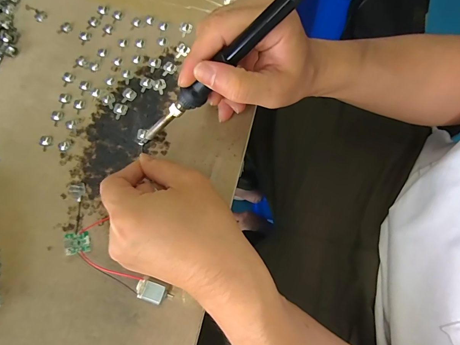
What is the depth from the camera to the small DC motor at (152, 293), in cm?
25.3
